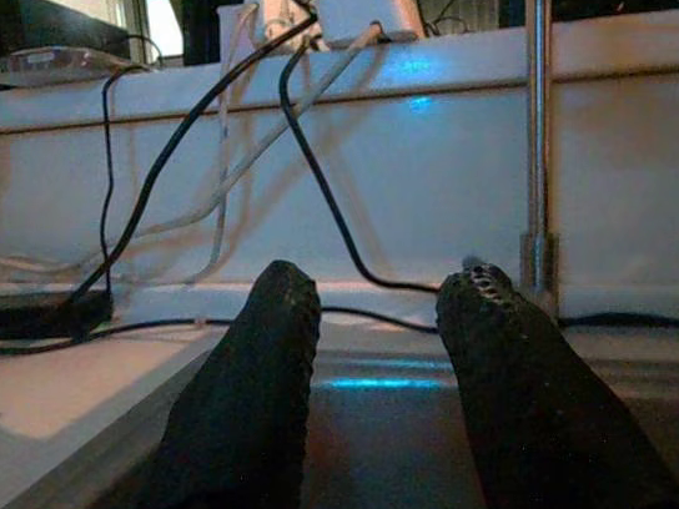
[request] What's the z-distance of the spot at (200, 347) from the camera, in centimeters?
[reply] 44 centimeters
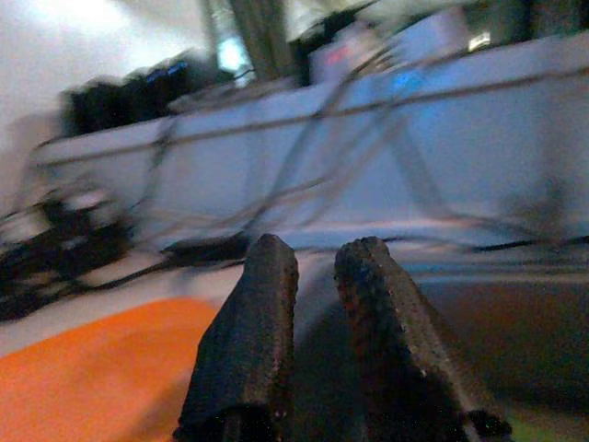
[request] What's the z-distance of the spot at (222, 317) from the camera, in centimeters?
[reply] 7 centimeters
